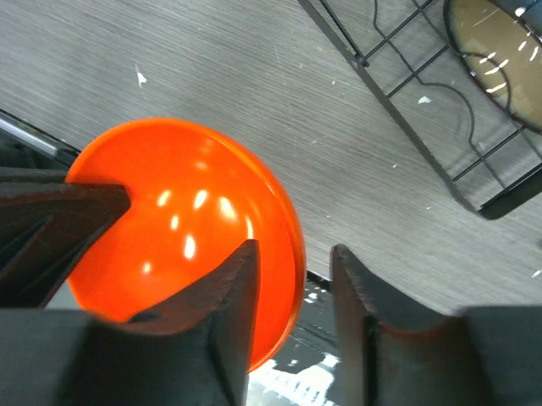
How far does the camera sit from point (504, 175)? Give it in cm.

30.5 cm

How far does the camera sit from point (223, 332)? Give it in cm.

7.9 cm

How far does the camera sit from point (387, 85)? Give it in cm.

32.2 cm

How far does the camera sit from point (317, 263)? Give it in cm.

36.1 cm

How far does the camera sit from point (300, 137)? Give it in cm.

35.0 cm

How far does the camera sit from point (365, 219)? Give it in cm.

34.3 cm

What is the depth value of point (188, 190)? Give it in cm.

17.8 cm

